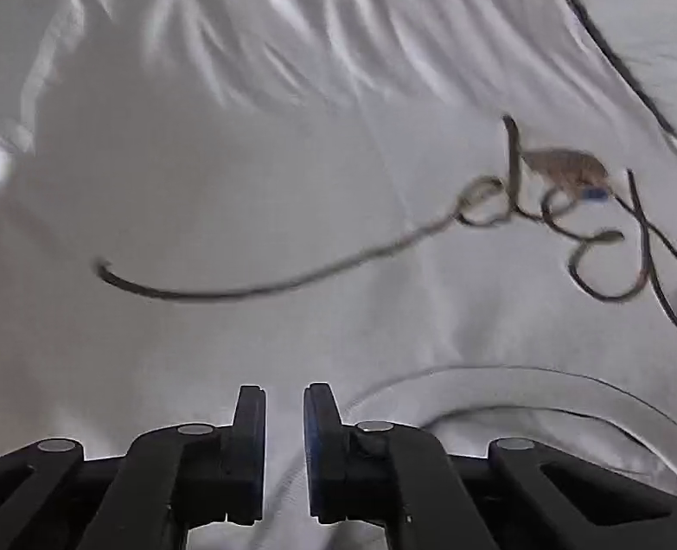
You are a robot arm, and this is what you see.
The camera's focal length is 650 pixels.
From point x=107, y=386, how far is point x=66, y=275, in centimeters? 5.5 cm
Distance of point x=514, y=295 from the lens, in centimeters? 22.9 cm
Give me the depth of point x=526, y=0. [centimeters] 48.5 cm
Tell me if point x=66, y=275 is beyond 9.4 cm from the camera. yes
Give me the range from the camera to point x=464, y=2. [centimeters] 45.8 cm
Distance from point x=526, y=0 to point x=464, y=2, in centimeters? 6.8 cm
